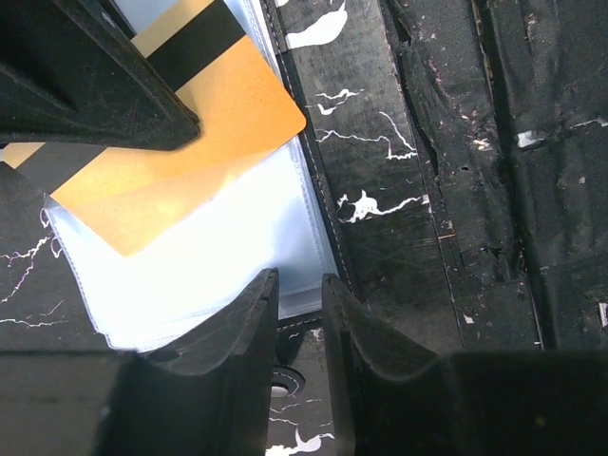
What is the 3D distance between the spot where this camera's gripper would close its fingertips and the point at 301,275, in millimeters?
7

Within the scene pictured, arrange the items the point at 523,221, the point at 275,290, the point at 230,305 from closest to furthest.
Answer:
the point at 230,305 → the point at 275,290 → the point at 523,221

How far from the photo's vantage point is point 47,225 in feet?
0.54

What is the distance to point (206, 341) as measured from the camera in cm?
8.3

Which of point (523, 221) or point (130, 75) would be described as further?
point (523, 221)

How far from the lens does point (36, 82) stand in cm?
10.1

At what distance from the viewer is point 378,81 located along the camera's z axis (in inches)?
5.63

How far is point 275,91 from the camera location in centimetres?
13.5

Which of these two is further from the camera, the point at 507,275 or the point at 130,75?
the point at 507,275

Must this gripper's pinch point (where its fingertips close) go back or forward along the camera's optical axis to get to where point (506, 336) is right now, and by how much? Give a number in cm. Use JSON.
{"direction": "forward", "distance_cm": 2.0}

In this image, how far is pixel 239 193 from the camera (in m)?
0.15

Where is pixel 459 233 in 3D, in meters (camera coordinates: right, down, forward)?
(0.063, 0.002, 0.165)

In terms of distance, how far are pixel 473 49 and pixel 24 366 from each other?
160 mm

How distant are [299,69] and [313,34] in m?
0.01

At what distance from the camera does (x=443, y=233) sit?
163 mm

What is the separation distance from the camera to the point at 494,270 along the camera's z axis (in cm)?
16.6

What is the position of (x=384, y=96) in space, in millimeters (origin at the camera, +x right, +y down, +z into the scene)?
(28, -46, 144)

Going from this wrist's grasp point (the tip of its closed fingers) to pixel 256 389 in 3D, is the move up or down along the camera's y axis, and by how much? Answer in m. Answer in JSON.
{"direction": "down", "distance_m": 0.019}

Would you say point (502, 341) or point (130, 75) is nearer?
point (130, 75)

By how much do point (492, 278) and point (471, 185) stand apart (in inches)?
1.56

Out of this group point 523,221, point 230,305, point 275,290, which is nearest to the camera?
point 230,305

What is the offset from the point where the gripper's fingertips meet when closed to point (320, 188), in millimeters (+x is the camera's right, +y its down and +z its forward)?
(8, -34, 3)

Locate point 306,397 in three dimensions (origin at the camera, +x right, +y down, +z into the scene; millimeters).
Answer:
(1, 73, 175)

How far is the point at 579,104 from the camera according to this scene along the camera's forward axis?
0.14 m

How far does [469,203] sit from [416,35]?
6.6 cm

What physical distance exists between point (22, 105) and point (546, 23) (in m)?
0.16

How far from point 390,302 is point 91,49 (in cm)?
12.9
